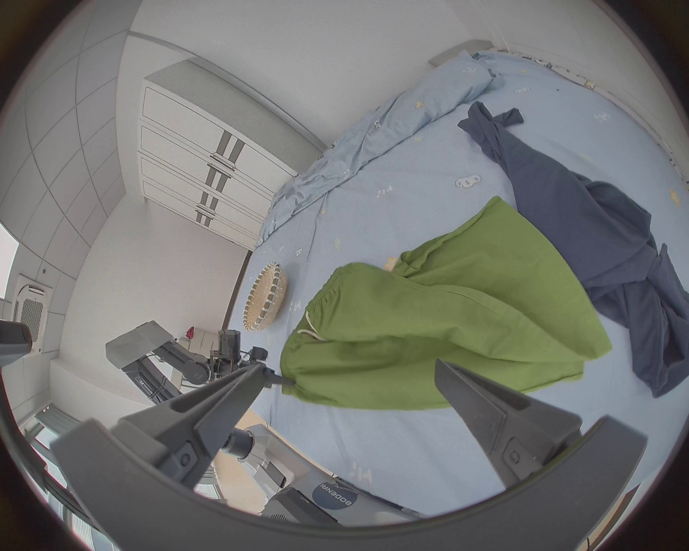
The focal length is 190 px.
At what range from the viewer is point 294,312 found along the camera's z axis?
1.840ft

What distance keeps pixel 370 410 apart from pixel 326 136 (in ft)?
6.277

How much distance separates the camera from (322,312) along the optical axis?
39.6 cm

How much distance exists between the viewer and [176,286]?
7.970 ft

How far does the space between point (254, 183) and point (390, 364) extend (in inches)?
66.83

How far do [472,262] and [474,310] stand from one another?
0.273 feet

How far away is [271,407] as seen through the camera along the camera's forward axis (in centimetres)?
45.7

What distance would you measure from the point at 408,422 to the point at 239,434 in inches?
18.17

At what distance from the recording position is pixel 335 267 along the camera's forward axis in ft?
1.648

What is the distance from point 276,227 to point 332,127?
42.61 inches

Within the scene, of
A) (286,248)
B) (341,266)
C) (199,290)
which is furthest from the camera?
(199,290)

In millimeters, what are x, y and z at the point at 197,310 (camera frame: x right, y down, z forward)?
(-2462, 581, 2628)

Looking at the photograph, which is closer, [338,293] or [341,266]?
[338,293]

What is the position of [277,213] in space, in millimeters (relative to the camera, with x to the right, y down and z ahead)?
(-396, -377, 1053)

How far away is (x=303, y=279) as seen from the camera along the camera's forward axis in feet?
1.978

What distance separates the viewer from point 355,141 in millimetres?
663

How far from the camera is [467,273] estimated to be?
0.241 m

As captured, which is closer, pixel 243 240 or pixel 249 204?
pixel 249 204

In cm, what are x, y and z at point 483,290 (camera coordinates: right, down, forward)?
(19.0, 1.8, 21.6)

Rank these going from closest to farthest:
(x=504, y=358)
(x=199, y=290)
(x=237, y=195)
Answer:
(x=504, y=358), (x=237, y=195), (x=199, y=290)

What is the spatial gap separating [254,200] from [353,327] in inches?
68.49

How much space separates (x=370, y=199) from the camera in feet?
1.696

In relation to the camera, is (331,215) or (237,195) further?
(237,195)
